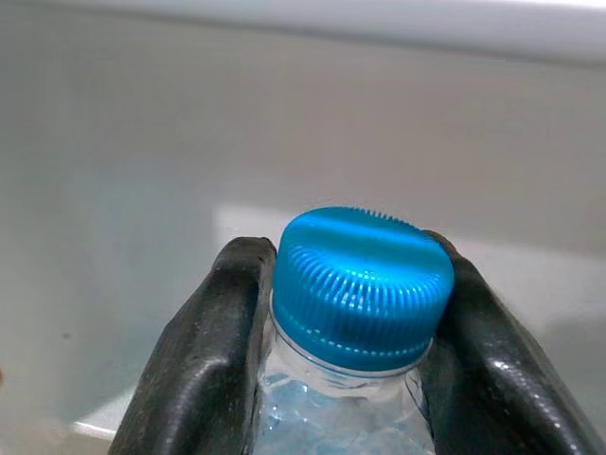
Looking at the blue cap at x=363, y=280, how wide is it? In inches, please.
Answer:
1.1 in.
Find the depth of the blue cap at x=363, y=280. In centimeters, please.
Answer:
5.9 cm.
